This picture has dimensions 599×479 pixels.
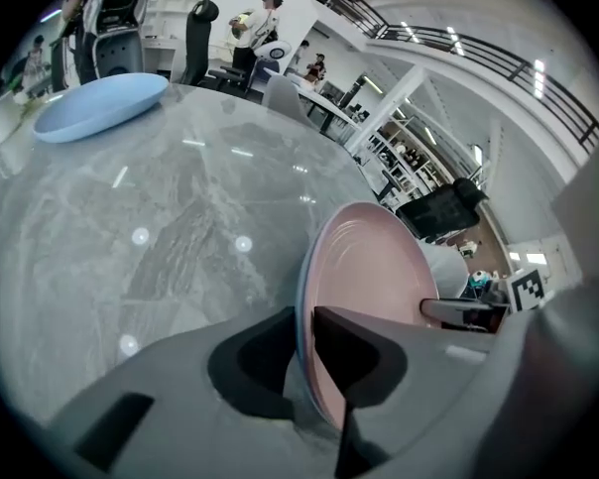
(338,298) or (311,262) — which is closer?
(311,262)

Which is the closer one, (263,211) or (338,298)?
(338,298)

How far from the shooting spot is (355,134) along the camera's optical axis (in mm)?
2654

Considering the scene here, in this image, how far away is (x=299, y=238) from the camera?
0.167 m

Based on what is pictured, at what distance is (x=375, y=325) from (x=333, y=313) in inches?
0.99

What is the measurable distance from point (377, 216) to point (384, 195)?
3.920 feet

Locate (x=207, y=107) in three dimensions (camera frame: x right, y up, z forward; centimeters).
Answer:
(-17.5, 24.5, 19.7)

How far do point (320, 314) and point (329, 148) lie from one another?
402 millimetres

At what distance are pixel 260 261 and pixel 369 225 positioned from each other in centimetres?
12.3

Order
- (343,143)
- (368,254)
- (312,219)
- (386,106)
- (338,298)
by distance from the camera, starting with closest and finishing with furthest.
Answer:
1. (338,298)
2. (368,254)
3. (312,219)
4. (386,106)
5. (343,143)

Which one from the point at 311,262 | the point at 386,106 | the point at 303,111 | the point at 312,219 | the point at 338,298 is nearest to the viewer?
the point at 311,262

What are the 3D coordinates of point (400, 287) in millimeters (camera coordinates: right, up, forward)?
(126, -61, 163)

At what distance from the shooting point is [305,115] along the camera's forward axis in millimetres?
698

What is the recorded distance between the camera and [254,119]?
0.805ft

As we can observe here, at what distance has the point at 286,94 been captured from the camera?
508 mm

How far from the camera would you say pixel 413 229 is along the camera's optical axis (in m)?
0.703

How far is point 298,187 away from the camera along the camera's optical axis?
0.207 meters

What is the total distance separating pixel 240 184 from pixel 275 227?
0.065 metres

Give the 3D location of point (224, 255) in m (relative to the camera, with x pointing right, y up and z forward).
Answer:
(-0.063, -0.014, 0.120)

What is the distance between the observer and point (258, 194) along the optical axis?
0.545 feet

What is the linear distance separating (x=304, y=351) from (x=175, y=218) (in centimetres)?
14.5

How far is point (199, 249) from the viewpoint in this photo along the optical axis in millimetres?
111
